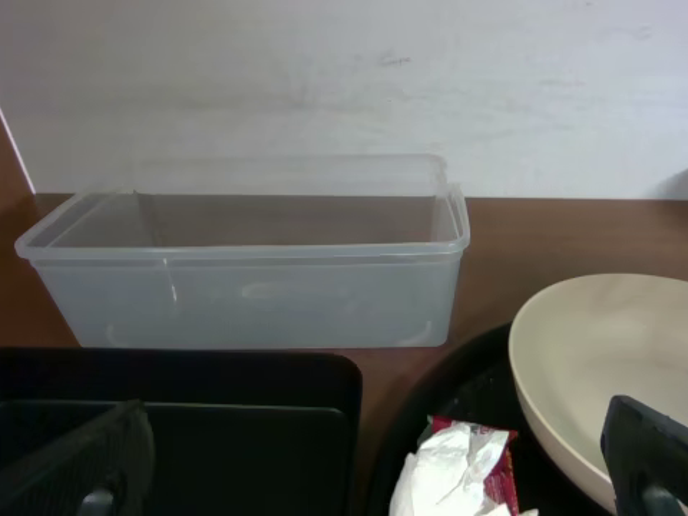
Between the spot at pixel (681,301) and the spot at pixel (27,283), the one more in the foreground is the spot at pixel (681,301).
Between the spot at pixel (482,340) and the spot at pixel (510,205), the one more in the foreground is the spot at pixel (482,340).
Between the spot at pixel (363,323) and the spot at pixel (181,48), the one more in the foreground is the spot at pixel (363,323).
